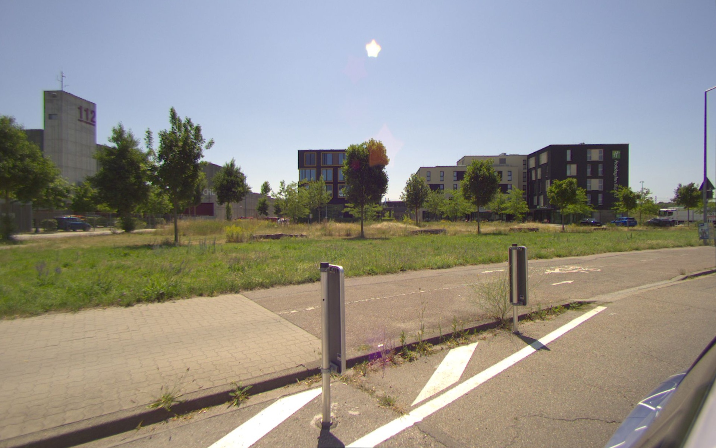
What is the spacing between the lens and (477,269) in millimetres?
9857

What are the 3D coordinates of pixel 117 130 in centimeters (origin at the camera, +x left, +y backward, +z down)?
(2069, -3244, -750)

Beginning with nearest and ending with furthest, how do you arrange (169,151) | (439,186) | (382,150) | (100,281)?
(100,281) < (169,151) < (382,150) < (439,186)

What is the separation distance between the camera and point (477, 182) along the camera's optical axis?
105ft

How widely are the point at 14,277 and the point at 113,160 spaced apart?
93.8 ft

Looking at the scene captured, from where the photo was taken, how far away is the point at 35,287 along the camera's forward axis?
6.65m

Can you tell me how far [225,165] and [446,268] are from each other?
49263 millimetres

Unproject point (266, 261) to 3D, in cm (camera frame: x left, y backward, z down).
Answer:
(254, -1079, 118)

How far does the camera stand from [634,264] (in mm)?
11282

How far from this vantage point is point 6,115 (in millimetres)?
22491

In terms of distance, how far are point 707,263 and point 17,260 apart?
2168cm

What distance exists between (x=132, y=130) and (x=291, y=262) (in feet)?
101

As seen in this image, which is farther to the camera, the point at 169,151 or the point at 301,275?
the point at 169,151

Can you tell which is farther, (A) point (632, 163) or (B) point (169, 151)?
(A) point (632, 163)

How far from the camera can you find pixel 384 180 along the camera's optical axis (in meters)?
26.4

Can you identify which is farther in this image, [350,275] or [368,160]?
[368,160]

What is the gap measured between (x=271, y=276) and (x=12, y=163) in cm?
2328

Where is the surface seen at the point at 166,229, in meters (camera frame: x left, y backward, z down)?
(14.26, -28.34, 0.68)

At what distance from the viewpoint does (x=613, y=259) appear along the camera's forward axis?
1244 cm

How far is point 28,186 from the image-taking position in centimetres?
2224

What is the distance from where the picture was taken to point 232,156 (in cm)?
5449

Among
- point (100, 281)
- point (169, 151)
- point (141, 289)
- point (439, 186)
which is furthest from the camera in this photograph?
point (439, 186)

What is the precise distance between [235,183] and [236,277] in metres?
48.7
